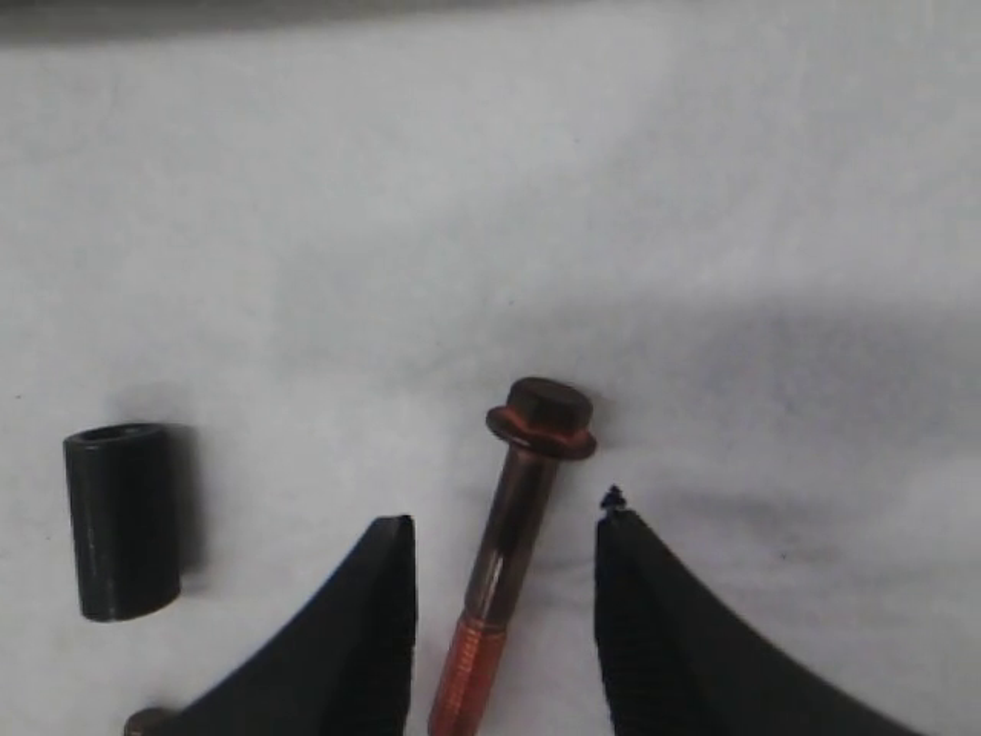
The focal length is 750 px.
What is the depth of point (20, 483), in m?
0.16
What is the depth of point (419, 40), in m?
0.15
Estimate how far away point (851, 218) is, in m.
0.14
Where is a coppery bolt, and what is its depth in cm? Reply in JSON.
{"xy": [494, 583], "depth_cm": 14.4}
